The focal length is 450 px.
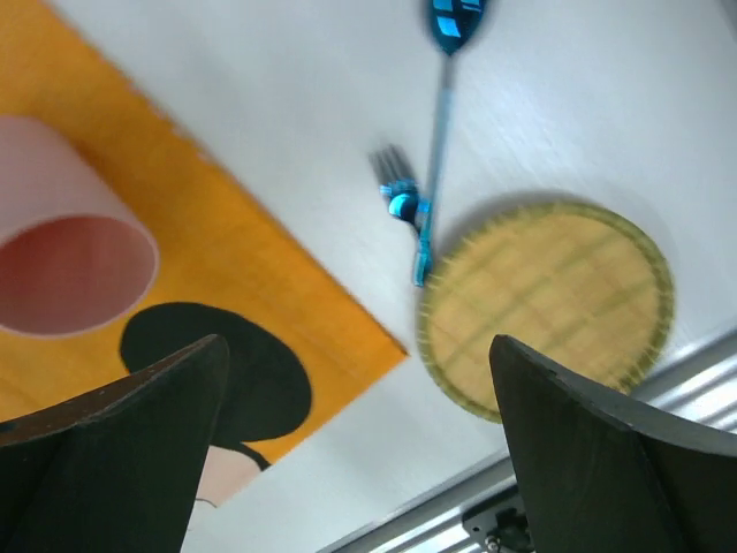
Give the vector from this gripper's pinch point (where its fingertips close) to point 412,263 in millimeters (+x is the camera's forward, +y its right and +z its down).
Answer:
(183, 36, -33)

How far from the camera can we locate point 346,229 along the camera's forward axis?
0.326 meters

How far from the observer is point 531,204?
1.019ft

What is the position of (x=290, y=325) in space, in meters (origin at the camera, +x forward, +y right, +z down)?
(0.353, -0.061, 0.035)

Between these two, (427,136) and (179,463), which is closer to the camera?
(179,463)

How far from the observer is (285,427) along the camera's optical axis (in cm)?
39.1

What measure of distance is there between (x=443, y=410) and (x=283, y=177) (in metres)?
0.227

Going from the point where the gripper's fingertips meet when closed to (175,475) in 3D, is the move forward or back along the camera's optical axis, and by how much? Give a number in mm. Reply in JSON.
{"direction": "back", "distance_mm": 41}

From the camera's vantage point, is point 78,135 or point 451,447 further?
point 451,447

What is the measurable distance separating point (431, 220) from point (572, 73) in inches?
5.01

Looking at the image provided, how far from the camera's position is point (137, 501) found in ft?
0.297

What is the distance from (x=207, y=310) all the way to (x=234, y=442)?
5.15 inches

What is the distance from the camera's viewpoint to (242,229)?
0.328 m

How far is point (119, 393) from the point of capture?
9.3 centimetres

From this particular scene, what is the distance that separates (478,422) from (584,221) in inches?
7.32

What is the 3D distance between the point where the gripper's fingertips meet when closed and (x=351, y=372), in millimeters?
224

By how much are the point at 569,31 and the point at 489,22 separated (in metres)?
0.049

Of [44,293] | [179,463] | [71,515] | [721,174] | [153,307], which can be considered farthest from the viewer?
[153,307]

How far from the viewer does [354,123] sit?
0.299m

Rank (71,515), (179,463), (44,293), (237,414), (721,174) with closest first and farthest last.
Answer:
(71,515) < (179,463) < (44,293) < (721,174) < (237,414)

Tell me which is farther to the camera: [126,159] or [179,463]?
[126,159]

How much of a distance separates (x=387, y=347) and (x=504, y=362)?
0.222 meters

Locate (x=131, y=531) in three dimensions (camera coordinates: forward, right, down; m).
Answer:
(0.089, -0.047, 0.050)

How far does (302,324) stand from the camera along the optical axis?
1.156 ft

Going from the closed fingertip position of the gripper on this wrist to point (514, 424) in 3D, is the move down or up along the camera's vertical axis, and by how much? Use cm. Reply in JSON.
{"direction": "down", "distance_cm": 2.0}

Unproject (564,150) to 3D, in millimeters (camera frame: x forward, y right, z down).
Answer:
(296, 130, -86)

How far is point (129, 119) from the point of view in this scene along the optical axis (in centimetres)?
30.5
